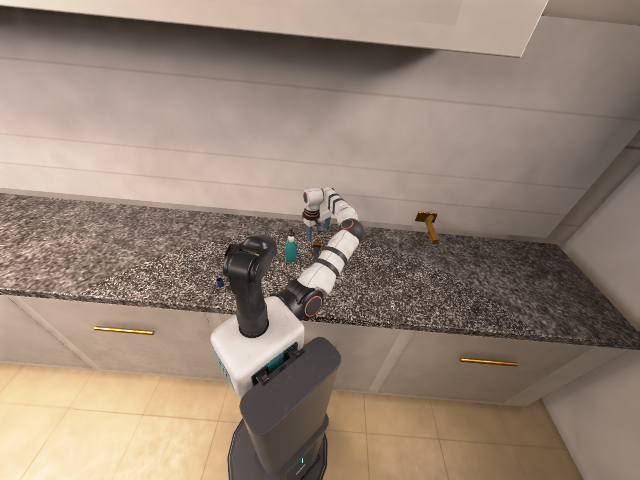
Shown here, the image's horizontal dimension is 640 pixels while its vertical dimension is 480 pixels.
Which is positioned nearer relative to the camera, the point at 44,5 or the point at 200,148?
the point at 44,5

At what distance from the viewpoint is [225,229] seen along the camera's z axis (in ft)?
4.99

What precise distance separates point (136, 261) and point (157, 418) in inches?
39.64

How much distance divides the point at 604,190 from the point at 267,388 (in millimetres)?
2053

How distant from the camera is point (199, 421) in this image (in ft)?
5.18

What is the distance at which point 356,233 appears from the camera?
0.81 metres

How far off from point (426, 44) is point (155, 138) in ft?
4.42

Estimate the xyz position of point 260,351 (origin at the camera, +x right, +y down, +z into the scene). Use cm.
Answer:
(-12.9, 24.1, 56.8)

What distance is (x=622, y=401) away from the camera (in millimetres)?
1363

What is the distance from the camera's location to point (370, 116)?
126.5 centimetres

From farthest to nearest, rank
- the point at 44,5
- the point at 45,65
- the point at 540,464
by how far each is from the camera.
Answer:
the point at 540,464 > the point at 45,65 > the point at 44,5

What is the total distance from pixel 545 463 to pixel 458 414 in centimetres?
49.5

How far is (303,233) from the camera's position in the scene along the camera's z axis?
5.072 feet

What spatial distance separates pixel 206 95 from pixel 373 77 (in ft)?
2.55

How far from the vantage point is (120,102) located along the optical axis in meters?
1.28

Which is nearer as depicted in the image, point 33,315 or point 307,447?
point 307,447

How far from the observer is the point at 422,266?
141.7cm

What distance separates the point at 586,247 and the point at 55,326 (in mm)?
3038

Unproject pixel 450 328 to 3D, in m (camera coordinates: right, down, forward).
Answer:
(0.572, 0.388, 1.151)

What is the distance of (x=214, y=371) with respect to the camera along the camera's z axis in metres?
1.64

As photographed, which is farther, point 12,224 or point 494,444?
point 494,444

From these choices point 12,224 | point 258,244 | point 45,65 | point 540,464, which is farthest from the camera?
point 540,464

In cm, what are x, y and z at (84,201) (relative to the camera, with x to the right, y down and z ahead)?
(-144.6, -23.6, 161.4)
